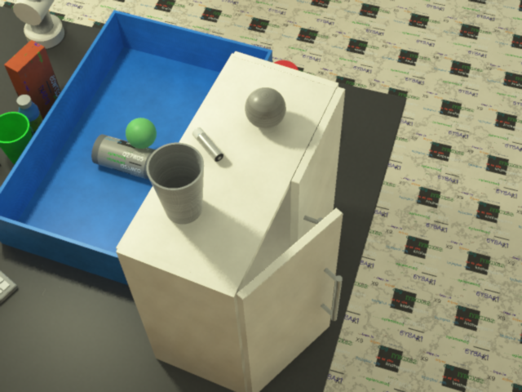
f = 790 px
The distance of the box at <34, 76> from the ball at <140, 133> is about 0.29 m.
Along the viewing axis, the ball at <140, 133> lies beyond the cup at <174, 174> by 0.50 m.
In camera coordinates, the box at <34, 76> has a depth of 1.76 m.
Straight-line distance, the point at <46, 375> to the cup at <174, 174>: 0.58 m.
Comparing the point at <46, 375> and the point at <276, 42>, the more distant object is the point at <276, 42>.
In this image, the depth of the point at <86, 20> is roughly 3.19 m.
